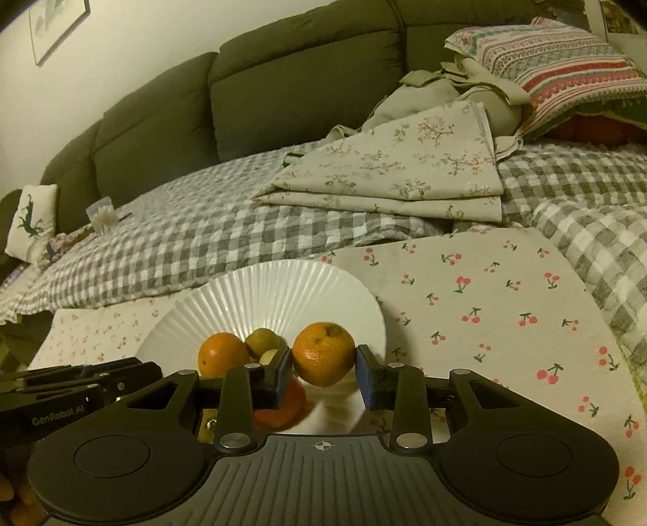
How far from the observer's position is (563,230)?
0.203m

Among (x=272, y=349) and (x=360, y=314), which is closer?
(x=360, y=314)

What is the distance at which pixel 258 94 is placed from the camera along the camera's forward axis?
720 millimetres

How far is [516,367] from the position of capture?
158mm

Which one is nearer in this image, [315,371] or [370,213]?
[315,371]

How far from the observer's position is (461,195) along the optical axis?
11.31 inches

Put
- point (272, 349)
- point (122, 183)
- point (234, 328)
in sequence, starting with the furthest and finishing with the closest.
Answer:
point (122, 183) > point (234, 328) > point (272, 349)

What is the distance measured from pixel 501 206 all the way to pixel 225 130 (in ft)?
2.606

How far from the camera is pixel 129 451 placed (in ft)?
0.149

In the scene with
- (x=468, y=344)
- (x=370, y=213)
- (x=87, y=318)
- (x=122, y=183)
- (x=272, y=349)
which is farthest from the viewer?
(x=122, y=183)

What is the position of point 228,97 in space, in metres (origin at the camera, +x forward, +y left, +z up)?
(0.752, 0.289, 0.546)

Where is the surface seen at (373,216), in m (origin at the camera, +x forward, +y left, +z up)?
(0.316, -0.051, 0.067)

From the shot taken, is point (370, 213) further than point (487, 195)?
Yes

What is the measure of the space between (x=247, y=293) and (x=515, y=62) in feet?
1.676

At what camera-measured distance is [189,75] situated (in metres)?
0.764

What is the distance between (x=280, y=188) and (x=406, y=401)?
1.125 feet

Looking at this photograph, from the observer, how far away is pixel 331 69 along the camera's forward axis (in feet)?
2.108

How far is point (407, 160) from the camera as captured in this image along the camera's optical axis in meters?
0.385

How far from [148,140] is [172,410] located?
1.071 m

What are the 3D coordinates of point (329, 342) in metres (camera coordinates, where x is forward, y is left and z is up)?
(0.127, -0.002, -0.027)

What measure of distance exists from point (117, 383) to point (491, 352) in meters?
0.237

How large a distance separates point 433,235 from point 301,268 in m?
0.143

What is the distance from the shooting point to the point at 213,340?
215mm
